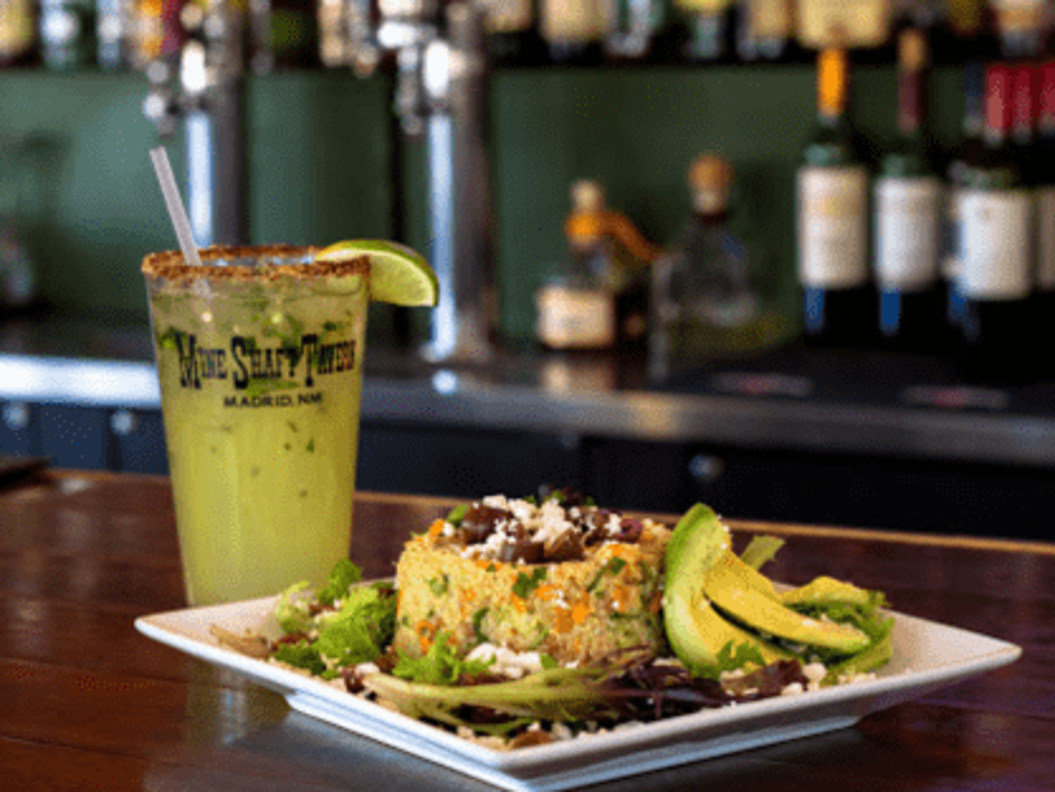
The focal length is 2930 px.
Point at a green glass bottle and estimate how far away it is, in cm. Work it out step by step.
Pixel: (909, 216)
Opposite edges: (906, 347), (909, 29)
Apparent size = sqrt((909 - 906)**2 + (347 - 29)**2) = 318 px
Physical size ~ 28.8 cm
Depth = focal length * physical size / apparent size = 2930 * 28.8 / 318 = 265.4 cm
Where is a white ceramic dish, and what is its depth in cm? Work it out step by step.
Pixel: (600, 750)
Opposite edges: (137, 628), (1010, 659)
Apparent size = sqrt((1010 - 137)**2 + (659 - 628)**2) = 874 px
Physical size ~ 33.7 cm
Depth = focal length * physical size / apparent size = 2930 * 33.7 / 874 = 113.0 cm
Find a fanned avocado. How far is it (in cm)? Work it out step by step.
Pixel: (689, 593)
Opposite edges: (686, 514), (712, 664)
Apparent size = sqrt((712 - 686)**2 + (664 - 514)**2) = 152 px
Physical size ~ 6.0 cm
Depth = focal length * physical size / apparent size = 2930 * 6.0 / 152 = 115.7 cm
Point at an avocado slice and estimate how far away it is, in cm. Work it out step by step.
Pixel: (772, 613)
Opposite edges: (707, 575), (861, 649)
Apparent size = sqrt((861 - 707)**2 + (649 - 575)**2) = 171 px
Physical size ~ 6.9 cm
Depth = focal length * physical size / apparent size = 2930 * 6.9 / 171 = 118.2 cm
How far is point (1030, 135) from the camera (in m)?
2.555
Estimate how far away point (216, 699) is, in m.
1.228
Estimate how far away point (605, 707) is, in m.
1.119
